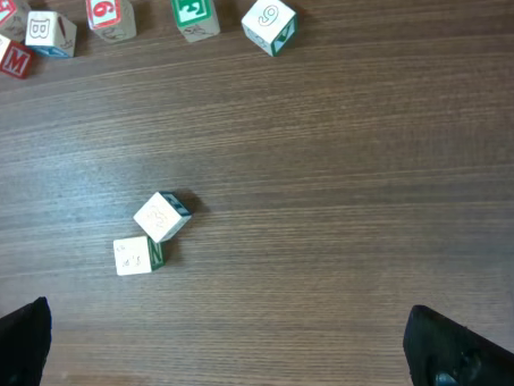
Input: What is the separation between the fingertips and the green-and-white cube seen at (192, 2) (mm)? Just the number.
Output: 270
